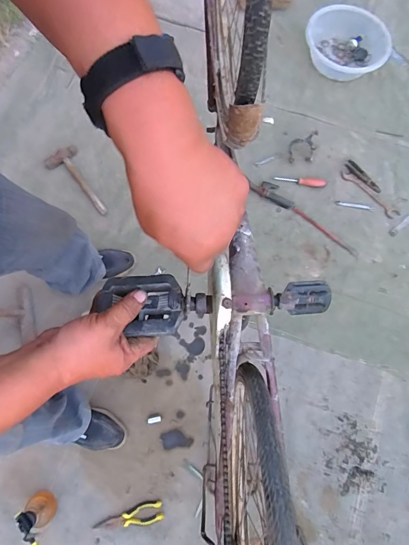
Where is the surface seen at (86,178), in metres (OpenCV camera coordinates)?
(-0.429, -0.340, 1.296)

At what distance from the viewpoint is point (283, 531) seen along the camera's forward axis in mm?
385

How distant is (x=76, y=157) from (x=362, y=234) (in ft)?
3.50

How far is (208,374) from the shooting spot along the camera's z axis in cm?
111.7

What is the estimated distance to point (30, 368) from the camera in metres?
0.32

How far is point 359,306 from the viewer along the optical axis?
3.828 ft

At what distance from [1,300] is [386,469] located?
1.22 metres

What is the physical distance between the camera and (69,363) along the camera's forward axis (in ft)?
1.09

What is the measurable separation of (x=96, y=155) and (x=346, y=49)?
1079mm

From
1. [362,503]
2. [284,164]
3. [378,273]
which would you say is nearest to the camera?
[362,503]

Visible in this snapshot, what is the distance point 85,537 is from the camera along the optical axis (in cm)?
94.6

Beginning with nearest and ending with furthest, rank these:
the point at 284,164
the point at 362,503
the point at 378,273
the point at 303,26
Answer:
the point at 362,503, the point at 378,273, the point at 284,164, the point at 303,26

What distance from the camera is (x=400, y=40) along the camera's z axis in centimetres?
148.9

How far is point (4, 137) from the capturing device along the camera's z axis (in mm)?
1340

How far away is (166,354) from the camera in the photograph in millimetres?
1135

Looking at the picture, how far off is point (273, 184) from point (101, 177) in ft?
2.07

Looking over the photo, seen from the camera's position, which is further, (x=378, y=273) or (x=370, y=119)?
(x=370, y=119)

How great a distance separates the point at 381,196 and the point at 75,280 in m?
1.07

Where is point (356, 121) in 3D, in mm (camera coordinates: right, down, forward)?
(585, -580, 1369)

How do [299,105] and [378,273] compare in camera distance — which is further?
[299,105]

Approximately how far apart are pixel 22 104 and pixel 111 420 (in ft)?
4.05

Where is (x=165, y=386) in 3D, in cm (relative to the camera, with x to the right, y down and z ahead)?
(-12.1, 35.4, 110.5)

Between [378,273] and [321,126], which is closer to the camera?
[378,273]
